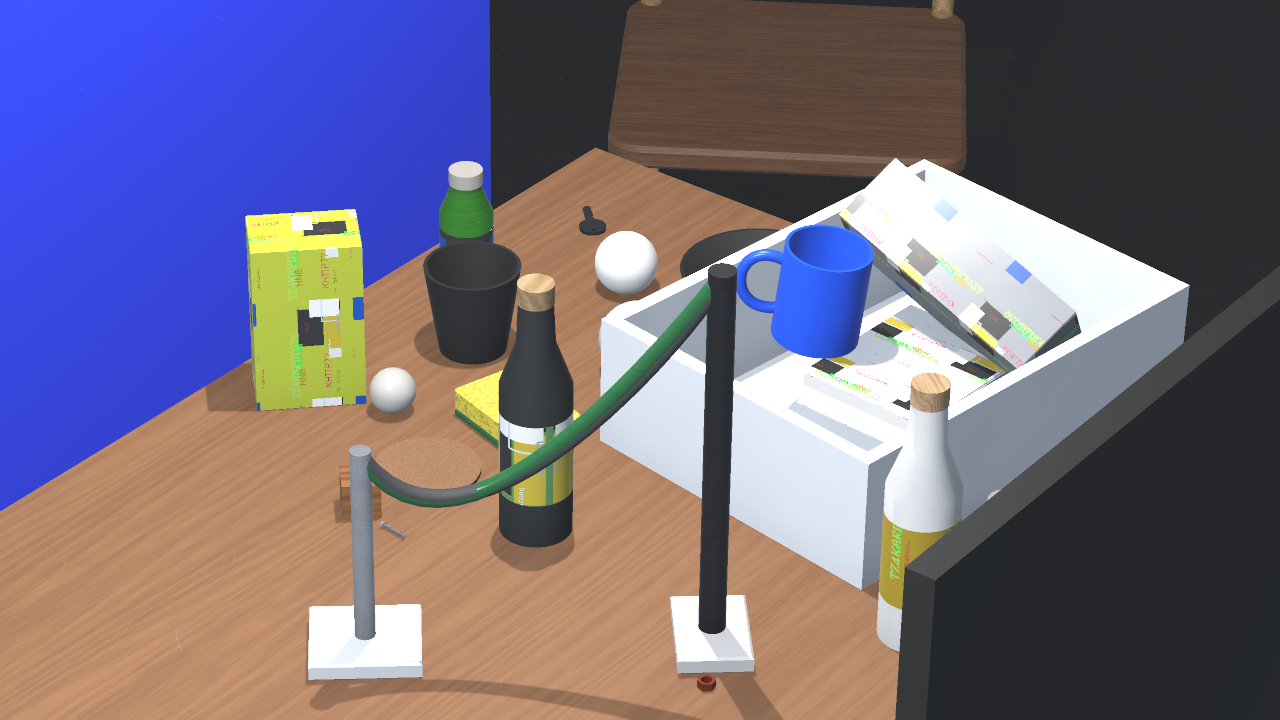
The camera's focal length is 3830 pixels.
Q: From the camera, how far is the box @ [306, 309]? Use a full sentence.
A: The distance from the camera to the box @ [306, 309] comes out to 3.22 metres.
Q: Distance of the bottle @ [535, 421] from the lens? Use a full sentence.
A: From the viewpoint of this photo, the bottle @ [535, 421] is 3.04 metres away.
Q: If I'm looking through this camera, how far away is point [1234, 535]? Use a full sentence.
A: From where the picture was taken, point [1234, 535] is about 2.40 metres away.
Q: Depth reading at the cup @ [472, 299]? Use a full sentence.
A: The cup @ [472, 299] sits 3.29 metres from the camera.
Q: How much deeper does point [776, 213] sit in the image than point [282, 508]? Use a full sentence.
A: Compared with point [282, 508], point [776, 213] is farther from the lens by 2.33 metres.
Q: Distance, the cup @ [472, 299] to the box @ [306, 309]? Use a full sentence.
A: distance from the cup @ [472, 299] to the box @ [306, 309] is roughly 0.15 metres
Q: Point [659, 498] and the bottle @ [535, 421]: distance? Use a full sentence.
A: The real-world distance between point [659, 498] and the bottle @ [535, 421] is approximately 0.17 metres.
